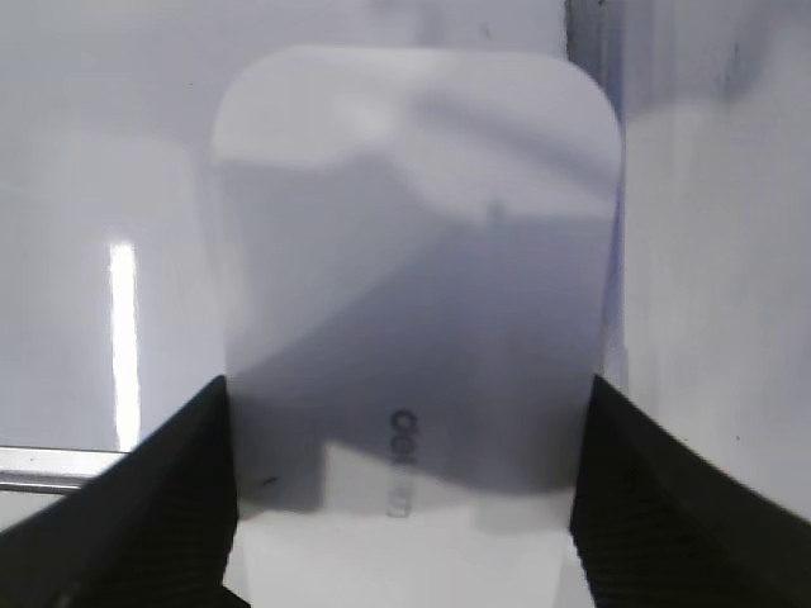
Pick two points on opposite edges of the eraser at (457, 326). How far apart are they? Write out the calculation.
Actual size ≈ 6.0 cm
Edges: (226, 326), (601, 326)
Size in the image = 601 - 226 = 375 px
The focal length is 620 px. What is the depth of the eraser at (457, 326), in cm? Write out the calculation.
Distance from the camera = focal length · actual size / size in the image = 620 · 6.0 / 375 = 9.9 cm
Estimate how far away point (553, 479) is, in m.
0.109
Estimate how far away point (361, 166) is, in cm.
9.3
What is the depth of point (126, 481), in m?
0.081
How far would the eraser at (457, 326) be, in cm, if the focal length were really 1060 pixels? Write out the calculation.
Distance from the camera = focal length · actual size / size in the image = 1060 · 6.0 / 375 = 17.0 cm
